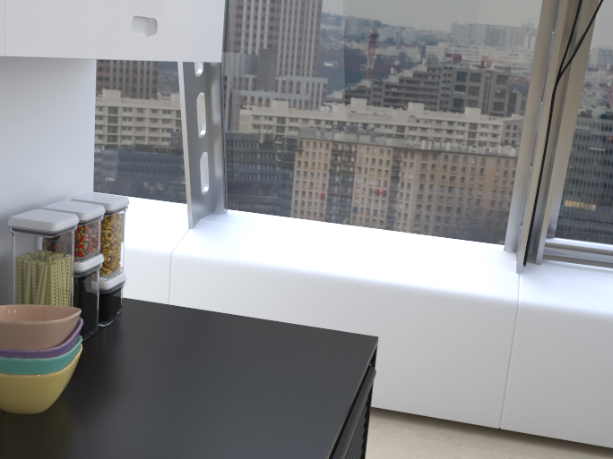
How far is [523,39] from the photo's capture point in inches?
130

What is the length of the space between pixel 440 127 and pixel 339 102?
47 centimetres

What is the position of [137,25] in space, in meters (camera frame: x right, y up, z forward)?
(-0.33, 0.40, 1.58)

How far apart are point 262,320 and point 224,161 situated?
1.92 meters

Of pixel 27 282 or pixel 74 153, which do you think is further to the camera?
pixel 74 153

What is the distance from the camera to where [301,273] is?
3485mm

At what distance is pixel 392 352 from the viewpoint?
11.3ft

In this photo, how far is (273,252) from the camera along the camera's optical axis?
3.61 m

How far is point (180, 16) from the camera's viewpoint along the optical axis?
174 centimetres

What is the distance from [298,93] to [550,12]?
115cm

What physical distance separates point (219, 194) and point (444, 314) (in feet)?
4.31

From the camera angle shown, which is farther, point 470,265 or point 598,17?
point 470,265

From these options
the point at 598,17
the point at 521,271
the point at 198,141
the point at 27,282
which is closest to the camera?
the point at 27,282

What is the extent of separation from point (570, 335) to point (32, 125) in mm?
2327

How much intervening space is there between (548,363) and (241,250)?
4.69ft

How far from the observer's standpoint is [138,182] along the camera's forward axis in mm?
4114

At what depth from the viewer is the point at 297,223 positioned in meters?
3.97

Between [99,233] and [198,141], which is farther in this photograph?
[198,141]

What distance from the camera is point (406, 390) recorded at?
3473mm

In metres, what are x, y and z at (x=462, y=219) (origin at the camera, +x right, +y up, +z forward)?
(0.74, 0.05, 3.76)

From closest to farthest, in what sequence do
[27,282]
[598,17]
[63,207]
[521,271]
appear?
[27,282] < [63,207] < [598,17] < [521,271]

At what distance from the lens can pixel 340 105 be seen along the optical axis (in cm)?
364

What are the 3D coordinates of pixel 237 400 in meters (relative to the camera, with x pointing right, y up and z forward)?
(-0.14, -0.35, 1.63)
